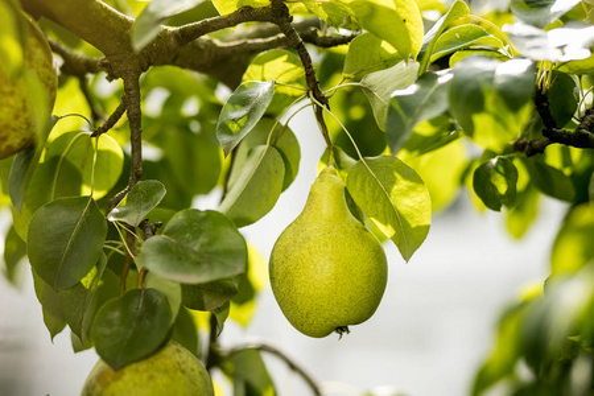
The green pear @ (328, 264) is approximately 0.08 m in width.
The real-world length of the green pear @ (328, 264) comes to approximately 0.11 m.
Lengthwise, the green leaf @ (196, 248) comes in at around 0.06 m.
